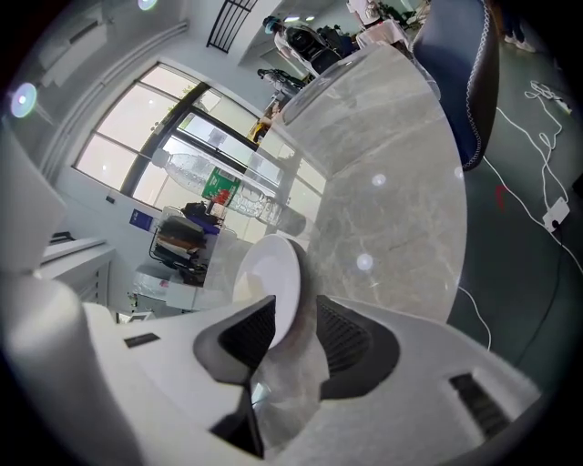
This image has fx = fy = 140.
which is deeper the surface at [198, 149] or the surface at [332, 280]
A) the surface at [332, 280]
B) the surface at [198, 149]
B) the surface at [198, 149]
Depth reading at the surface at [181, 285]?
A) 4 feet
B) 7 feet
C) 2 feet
B) 7 feet
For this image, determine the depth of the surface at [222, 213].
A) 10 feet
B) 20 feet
A) 10 feet
